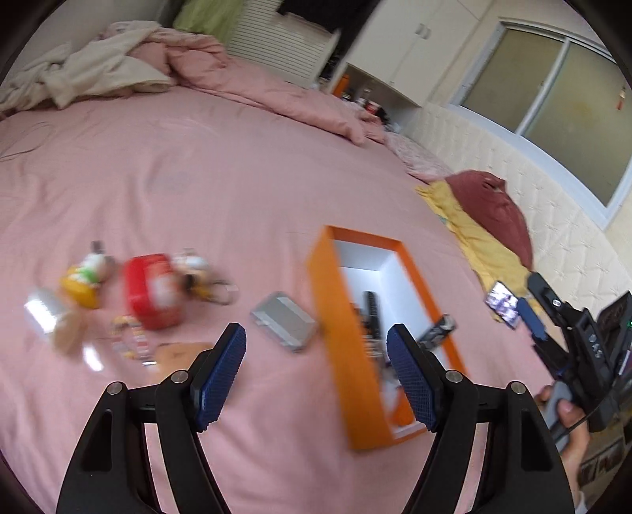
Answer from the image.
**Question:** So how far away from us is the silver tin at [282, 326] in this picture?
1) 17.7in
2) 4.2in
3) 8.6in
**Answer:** 3) 8.6in

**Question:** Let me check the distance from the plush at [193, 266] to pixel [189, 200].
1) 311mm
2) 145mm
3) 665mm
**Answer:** 2) 145mm

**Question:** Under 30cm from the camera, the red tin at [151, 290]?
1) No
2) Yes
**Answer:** 2) Yes

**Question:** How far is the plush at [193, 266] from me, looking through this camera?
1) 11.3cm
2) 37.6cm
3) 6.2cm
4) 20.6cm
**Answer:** 4) 20.6cm

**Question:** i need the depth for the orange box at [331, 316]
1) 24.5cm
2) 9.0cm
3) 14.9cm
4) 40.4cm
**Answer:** 1) 24.5cm

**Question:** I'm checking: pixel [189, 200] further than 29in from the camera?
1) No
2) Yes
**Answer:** 1) No

